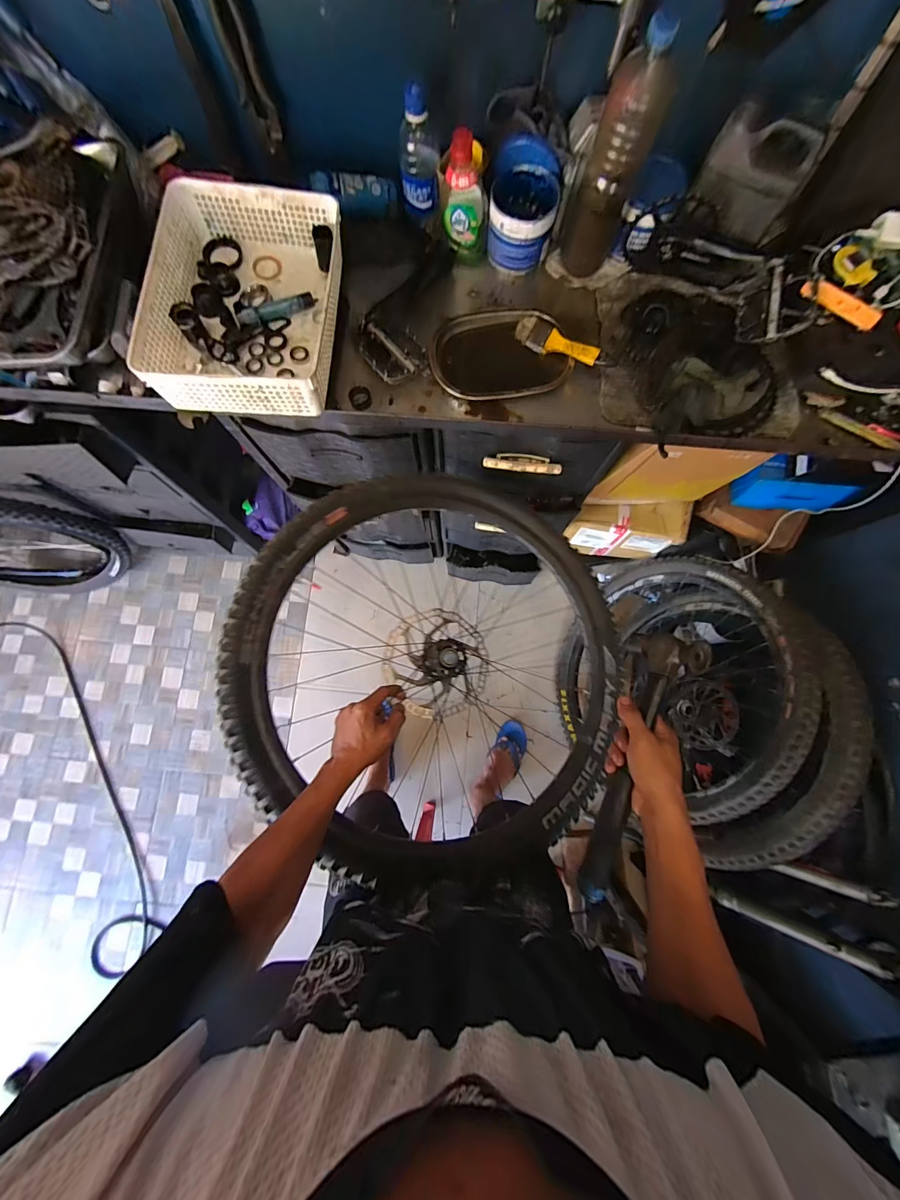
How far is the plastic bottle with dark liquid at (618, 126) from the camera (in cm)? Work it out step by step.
Edges: (667, 10), (578, 279)
Physical size ≈ 38.7 cm
Size in pixels = √((667 - 578)² + (279 - 10)²) = 283 px
Focal length ≈ 410 px
Depth = focal length × physical size / size in pixels = 410 × 38.7 / 283 = 56.1 cm
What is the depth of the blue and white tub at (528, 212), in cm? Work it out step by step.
Edges: (527, 133), (518, 274)
Physical size ≈ 21.8 cm
Size in pixels = √((527 - 518)² + (274 - 133)²) = 141 px
Depth = focal length × physical size / size in pixels = 410 × 21.8 / 141 = 63.4 cm
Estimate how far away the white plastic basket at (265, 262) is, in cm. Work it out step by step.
Edges: (234, 182), (234, 416)
Physical size ≈ 34.8 cm
Size in pixels = 416 - 182 = 234 px
Depth = focal length × physical size / size in pixels = 410 × 34.8 / 234 = 61.0 cm
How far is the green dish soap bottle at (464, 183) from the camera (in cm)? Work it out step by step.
Edges: (463, 126), (463, 254)
Physical size ≈ 19.5 cm
Size in pixels = 254 - 126 = 128 px
Depth = focal length × physical size / size in pixels = 410 × 19.5 / 128 = 62.5 cm
